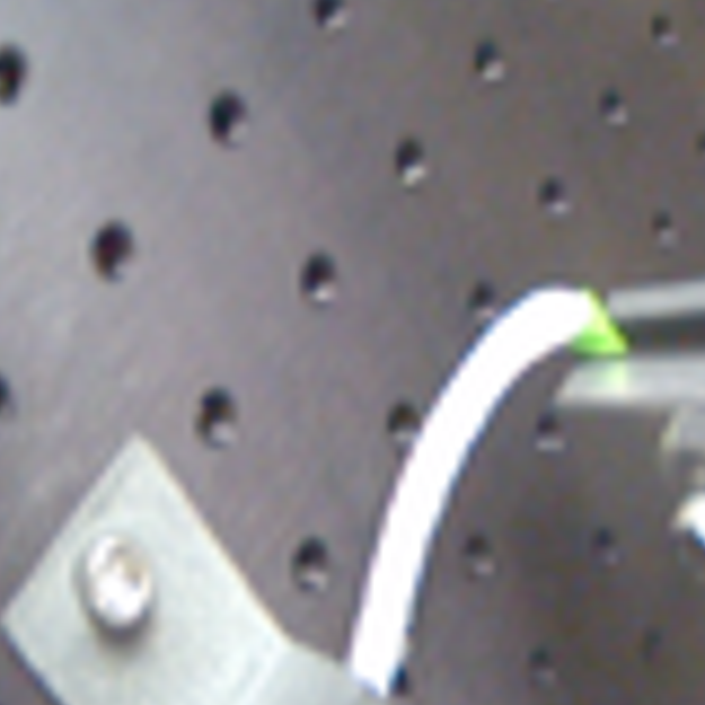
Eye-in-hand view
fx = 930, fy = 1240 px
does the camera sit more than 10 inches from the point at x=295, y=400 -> no
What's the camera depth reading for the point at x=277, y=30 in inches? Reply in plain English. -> About 5.8 inches from the camera.
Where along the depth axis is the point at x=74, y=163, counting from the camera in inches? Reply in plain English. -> Somewhere near 5.0 inches.
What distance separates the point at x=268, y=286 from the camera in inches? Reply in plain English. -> Its depth is about 5.7 inches.
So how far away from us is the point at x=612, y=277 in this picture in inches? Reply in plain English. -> Maybe 7.4 inches.
